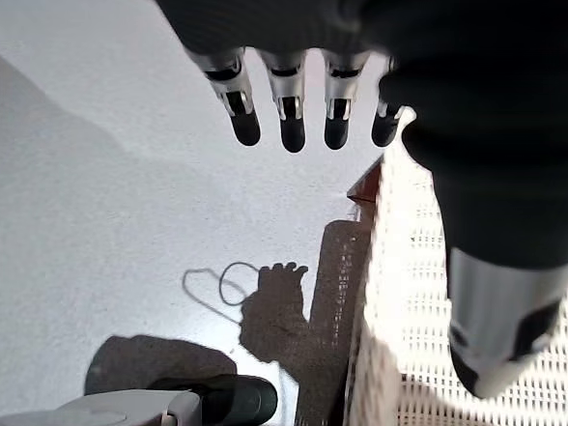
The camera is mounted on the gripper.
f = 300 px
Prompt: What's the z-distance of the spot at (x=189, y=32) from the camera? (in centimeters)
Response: around 7.8cm

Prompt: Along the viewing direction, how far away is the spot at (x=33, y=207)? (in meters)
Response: around 0.534m

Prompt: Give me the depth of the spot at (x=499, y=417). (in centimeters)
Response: around 19.2cm

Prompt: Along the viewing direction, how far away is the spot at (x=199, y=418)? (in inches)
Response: around 14.6in

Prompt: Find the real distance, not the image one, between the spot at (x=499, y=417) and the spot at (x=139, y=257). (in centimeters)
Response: around 50.7cm

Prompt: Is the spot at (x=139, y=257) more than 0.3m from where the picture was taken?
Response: yes

